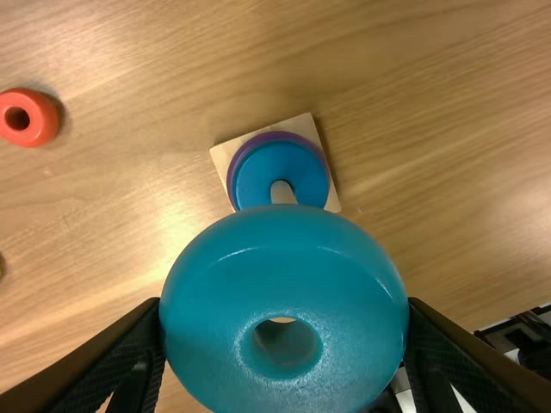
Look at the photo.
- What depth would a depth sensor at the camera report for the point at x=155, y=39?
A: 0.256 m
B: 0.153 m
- A
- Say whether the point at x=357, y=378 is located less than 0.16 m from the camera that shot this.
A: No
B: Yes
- B
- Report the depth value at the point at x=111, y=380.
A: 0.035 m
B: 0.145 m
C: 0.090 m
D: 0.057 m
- D
